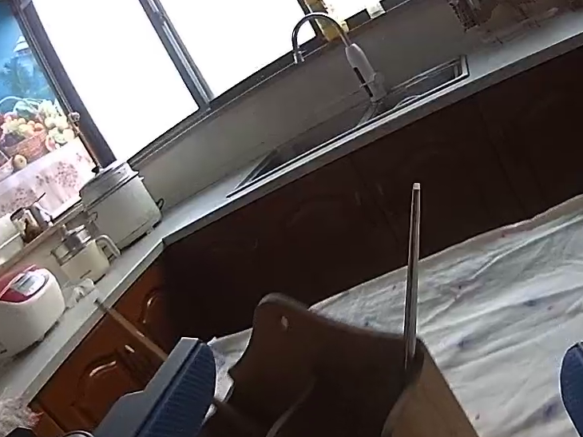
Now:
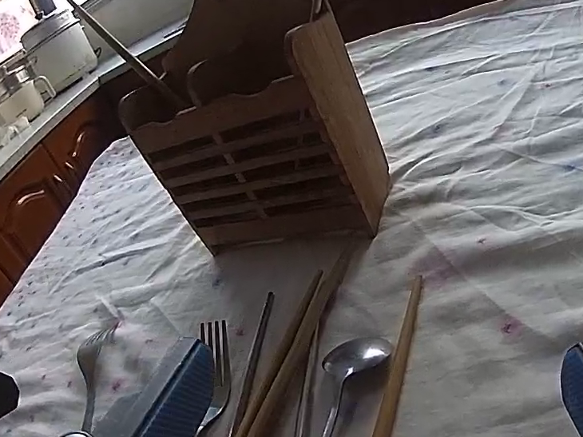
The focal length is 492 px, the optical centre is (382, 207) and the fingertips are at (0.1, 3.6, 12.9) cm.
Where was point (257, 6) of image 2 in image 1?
[328, 337]
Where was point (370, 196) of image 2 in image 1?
out of view
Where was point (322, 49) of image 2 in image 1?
[424, 424]
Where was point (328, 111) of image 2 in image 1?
out of view
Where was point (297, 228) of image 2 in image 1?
out of view
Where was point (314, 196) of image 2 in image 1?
out of view
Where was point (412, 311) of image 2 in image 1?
out of view
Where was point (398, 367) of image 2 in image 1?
out of view
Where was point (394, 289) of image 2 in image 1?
out of view
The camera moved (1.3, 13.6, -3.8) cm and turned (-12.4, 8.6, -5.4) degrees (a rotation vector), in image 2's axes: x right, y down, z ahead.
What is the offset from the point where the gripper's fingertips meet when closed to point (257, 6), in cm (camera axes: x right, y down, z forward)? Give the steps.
In image 1: (328, 337)
Lens distortion: too large to triangulate
Depth: about 27.9 cm
Right of the camera: about -7.7 cm
Down from the camera: about -12.4 cm
Offset = (right, down, depth) - fingertips = (-7.7, -12.4, 27.9) - (0.1, 3.6, 12.9) = (-7.8, -16.0, 15.0) cm
Would closing now pinch that exact spot? no
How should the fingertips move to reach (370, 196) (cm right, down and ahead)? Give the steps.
In image 1: out of view, so can't triangulate
Depth: about 29.9 cm
Right of the camera = (x - centre x) * depth / focal length = (370 - 382) * 29.9 / 492 = -0.7 cm
Down from the camera = (y - centre y) * depth / focal length = (196 - 207) * 29.9 / 492 = -0.7 cm
Offset = (right, down, depth) - fingertips = (-0.7, -0.7, 29.9) - (0.1, 3.6, 12.9) = (-0.8, -4.3, 17.0) cm
Would closing now pinch that exact spot? no
